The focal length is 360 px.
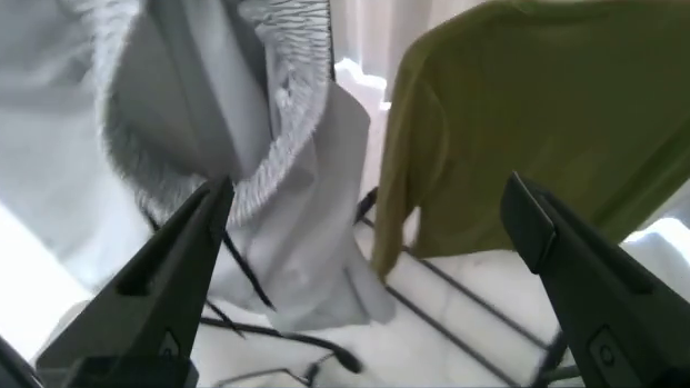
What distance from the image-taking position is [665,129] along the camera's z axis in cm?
47.0

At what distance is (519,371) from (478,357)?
11.5 centimetres

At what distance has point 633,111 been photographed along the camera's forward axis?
438 mm

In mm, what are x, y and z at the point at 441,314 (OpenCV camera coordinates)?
(296, 368, 1111)

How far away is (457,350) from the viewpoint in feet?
3.462

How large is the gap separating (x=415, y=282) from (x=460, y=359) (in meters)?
0.254

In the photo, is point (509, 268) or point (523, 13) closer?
point (523, 13)

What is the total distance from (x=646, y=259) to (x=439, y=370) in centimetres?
75.9

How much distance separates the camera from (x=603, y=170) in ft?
1.716

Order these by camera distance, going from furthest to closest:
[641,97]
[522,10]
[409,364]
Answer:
[409,364]
[641,97]
[522,10]

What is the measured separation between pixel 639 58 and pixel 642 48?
0.46 inches

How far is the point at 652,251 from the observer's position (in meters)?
1.166

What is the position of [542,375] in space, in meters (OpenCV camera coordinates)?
(0.539, 0.494, 0.981)

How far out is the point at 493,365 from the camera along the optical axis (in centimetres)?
103.1

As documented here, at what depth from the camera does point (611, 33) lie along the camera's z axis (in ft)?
1.125

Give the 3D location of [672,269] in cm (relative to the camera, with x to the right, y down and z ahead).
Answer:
(103.1, 23.8, 113.3)

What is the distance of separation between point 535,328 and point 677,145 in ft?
2.465

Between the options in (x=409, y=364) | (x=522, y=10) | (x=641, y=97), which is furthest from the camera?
(x=409, y=364)

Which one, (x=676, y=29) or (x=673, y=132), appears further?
(x=673, y=132)

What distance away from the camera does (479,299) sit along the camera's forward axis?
1121 mm

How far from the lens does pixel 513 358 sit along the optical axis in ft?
3.403

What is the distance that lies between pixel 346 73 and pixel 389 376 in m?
1.287

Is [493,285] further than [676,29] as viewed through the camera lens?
Yes
